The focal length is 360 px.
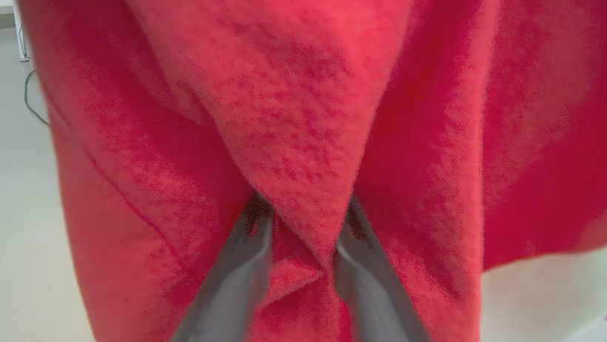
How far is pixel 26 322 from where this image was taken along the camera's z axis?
22.23 inches

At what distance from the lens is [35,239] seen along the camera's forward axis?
0.716m

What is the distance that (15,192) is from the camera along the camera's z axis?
828 millimetres

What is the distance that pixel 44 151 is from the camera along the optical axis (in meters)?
0.982

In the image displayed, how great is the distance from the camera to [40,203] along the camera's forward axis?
2.649ft

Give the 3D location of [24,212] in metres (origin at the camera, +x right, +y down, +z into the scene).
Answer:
(-0.613, 0.091, 0.777)

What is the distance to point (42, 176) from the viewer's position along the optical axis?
34.90 inches

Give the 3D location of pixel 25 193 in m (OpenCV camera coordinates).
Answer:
(-0.650, 0.054, 0.827)

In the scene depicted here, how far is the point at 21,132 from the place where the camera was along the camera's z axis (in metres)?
1.056

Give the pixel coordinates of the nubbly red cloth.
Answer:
(308,135)

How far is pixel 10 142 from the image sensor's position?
100.1cm
